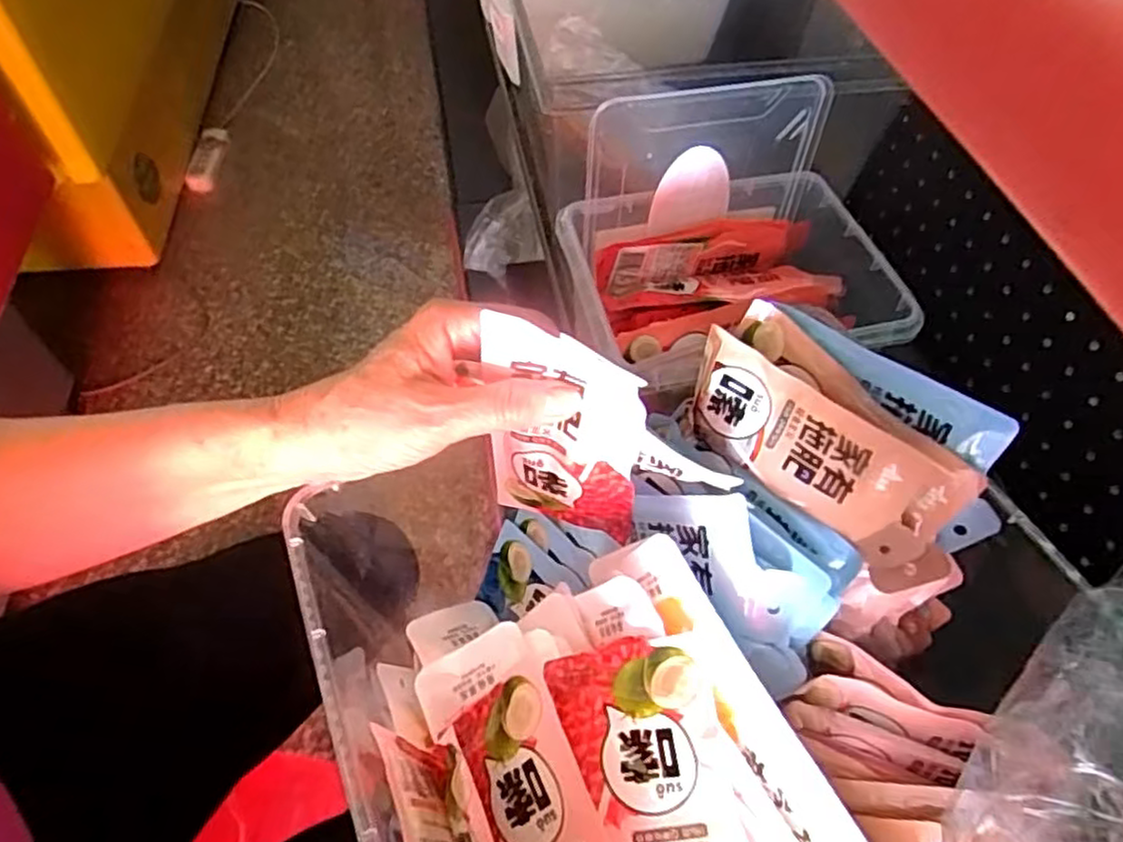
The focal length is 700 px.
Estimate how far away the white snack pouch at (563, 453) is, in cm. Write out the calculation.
Edges: (483, 309), (624, 543)
Real size ≈ 12.4 cm
Apparent size = sqrt((624 - 483)^2 + (543 - 309)^2) = 273 px
Depth = focal length * real size / apparent size = 700 * 12.4 / 273 = 31.8 cm
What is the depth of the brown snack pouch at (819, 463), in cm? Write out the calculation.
Edges: (698, 374), (936, 532)
Real size ≈ 14.1 cm
Apparent size = sqrt((936 - 698)^2 + (532 - 374)^2) = 286 px
Depth = focal length * real size / apparent size = 700 * 14.1 / 286 = 34.5 cm
